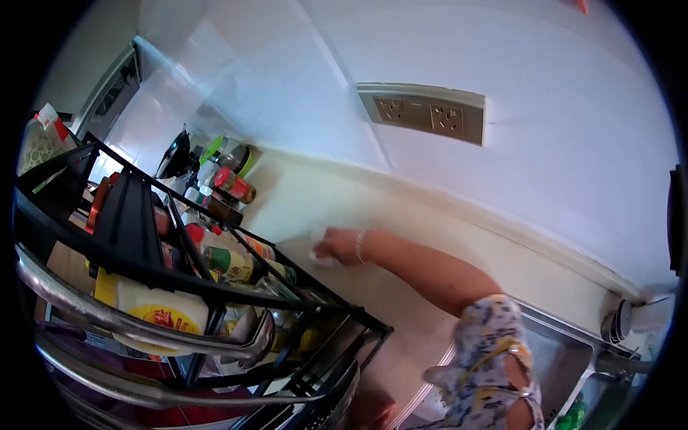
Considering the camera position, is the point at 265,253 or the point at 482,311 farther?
the point at 265,253

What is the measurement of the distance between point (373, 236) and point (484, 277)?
183 millimetres

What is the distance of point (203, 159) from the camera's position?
0.648m

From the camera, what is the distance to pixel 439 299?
0.909 ft

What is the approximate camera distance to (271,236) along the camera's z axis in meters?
0.557

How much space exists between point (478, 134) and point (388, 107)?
113mm

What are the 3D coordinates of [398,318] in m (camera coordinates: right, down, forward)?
(0.089, 0.179, 0.368)

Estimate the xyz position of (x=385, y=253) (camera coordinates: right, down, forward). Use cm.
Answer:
(5.4, 4.9, 32.6)

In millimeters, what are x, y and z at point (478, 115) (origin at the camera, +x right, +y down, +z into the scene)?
(128, -105, 173)

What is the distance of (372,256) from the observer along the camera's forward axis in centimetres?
34.7

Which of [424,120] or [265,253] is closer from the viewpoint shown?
[424,120]

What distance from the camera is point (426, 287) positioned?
28.3 cm

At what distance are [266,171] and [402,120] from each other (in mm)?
541

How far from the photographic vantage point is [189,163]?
1.116m

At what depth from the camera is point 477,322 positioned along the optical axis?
0.673 feet

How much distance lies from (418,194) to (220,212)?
1.845 ft

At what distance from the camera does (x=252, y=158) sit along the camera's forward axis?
0.734m

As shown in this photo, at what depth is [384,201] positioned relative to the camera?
0.417 metres

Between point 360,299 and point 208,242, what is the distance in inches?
12.10

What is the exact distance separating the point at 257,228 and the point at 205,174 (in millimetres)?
246
